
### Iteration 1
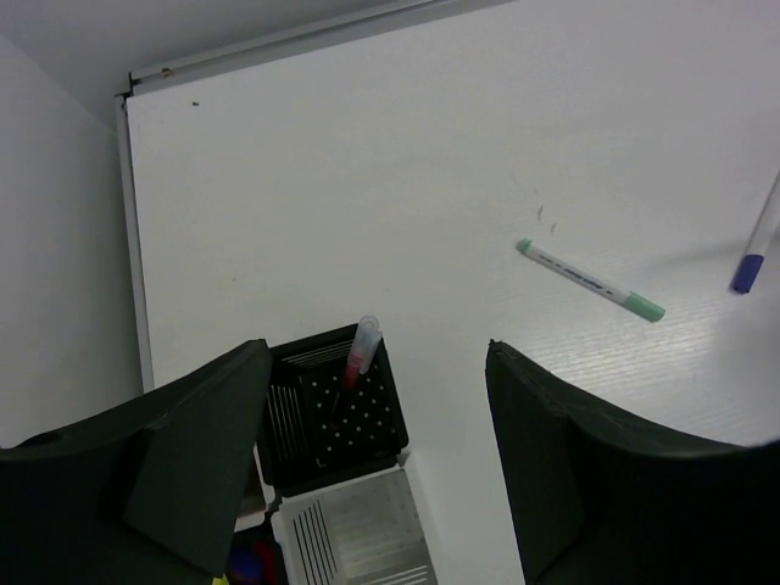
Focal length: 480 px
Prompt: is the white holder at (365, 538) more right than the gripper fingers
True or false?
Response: false

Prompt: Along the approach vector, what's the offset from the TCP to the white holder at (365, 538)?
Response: about 0.006 meters

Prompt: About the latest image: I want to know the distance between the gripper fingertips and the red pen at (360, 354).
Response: about 0.135 meters


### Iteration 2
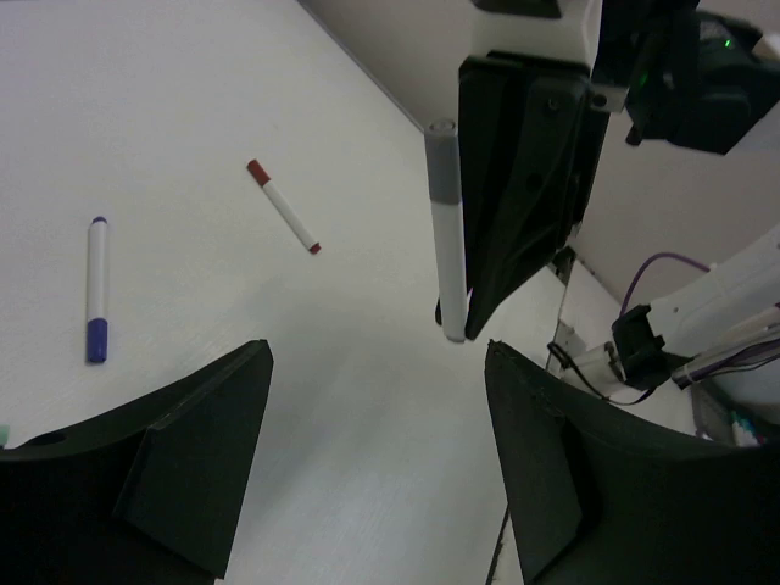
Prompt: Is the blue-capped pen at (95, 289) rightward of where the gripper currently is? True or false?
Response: false

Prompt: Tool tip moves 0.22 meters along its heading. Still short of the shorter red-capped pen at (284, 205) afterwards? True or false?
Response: true

